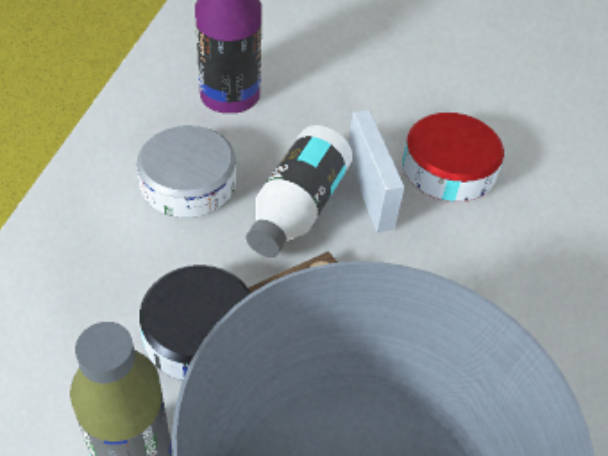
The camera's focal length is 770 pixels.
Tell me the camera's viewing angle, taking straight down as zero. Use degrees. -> 39°
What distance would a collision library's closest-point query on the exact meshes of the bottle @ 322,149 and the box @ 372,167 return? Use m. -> 0.005 metres
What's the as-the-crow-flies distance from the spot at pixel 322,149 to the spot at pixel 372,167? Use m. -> 0.045 metres
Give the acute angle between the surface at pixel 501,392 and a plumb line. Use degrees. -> 11°
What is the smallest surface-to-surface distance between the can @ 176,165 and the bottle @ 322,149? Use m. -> 0.030 metres
